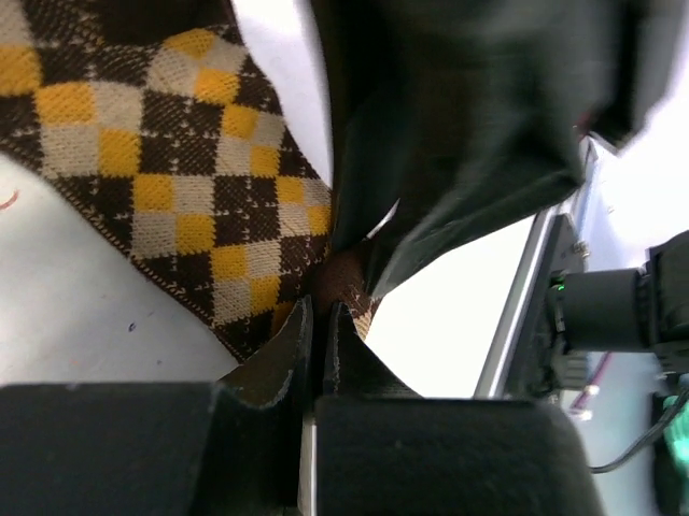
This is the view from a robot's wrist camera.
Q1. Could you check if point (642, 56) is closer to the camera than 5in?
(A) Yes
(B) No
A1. (A)

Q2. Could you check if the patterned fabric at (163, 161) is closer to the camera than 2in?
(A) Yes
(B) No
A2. (B)

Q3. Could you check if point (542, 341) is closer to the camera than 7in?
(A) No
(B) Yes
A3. (A)

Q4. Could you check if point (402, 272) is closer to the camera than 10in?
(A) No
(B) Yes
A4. (B)

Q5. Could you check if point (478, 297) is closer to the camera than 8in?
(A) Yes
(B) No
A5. (B)

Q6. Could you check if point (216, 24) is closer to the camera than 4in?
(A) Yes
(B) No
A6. (B)

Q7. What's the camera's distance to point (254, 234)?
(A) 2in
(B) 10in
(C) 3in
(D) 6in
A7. (D)

